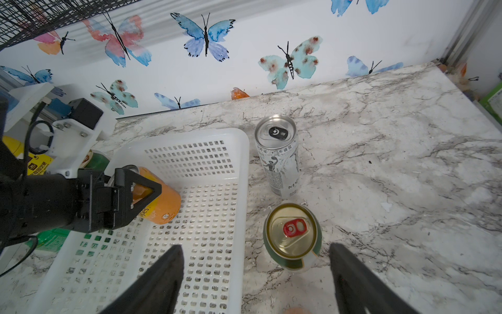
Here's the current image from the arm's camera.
What is the separation between the fingertips and the tilted orange can at [163, 206]?
(a) 13 centimeters (b) 26 centimeters
b
Lateral shift needed to align the end effector with the slim silver can at [279, 168]?
(a) right by 4 centimeters (b) left by 4 centimeters
a
How far is it from the fingertips to the gold-topped green can at [291, 236]?
(a) 5 centimeters (b) 10 centimeters
b
Please estimate how far the white basket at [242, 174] lies ahead of the gripper tips along its pointing axis.
(a) 30 centimeters (b) 15 centimeters
b
Is it a move to the right to line the TCP up with the white basket?
(a) Yes (b) No
b
